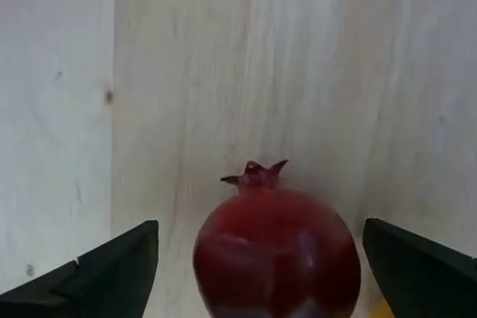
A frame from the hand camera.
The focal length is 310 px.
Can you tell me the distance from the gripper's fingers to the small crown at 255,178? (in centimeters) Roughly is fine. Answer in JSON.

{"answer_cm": 2}

